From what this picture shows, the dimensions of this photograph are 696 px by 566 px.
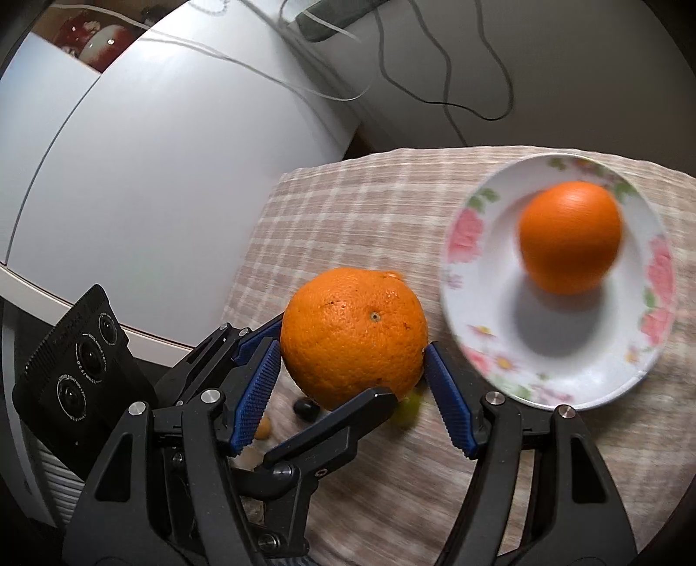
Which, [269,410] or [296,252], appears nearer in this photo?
[269,410]

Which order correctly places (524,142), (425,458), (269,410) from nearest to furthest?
(425,458), (269,410), (524,142)

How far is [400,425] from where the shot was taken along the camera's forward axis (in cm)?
16.4

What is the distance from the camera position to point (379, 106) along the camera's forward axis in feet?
1.724

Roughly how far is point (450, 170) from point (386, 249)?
4.14 inches

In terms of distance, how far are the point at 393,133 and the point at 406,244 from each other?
485 mm

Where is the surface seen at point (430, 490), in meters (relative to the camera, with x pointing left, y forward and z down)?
(-0.059, 0.141, 0.156)

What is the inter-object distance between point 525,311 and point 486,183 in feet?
0.323

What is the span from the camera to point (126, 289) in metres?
0.296

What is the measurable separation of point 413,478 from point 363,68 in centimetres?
63.8

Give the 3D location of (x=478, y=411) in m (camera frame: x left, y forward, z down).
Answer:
(-0.040, 0.068, 0.042)

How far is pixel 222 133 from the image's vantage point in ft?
1.220

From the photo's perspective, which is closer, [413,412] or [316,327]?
[316,327]

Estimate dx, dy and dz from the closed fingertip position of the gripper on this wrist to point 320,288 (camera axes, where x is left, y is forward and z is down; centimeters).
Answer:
(1.4, -1.0, -3.0)

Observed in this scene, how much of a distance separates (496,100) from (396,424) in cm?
55.4

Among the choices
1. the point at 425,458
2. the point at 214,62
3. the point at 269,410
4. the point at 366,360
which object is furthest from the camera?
the point at 214,62

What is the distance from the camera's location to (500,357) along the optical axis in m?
0.138

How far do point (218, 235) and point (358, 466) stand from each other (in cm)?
38.9

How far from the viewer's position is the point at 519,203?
0.170m

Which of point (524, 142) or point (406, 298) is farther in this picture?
point (524, 142)

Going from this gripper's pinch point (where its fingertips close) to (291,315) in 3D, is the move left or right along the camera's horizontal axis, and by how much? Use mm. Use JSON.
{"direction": "left", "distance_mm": 27}

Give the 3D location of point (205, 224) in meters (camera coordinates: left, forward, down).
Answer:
(0.232, 0.384, -0.082)

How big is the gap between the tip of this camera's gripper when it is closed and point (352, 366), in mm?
27

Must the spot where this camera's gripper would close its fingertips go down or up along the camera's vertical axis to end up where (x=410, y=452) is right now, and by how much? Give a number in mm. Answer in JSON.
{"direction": "down", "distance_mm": 95}

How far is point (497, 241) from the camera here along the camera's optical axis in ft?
0.578

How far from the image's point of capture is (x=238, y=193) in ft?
1.378

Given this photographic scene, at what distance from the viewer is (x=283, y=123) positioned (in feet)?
1.496
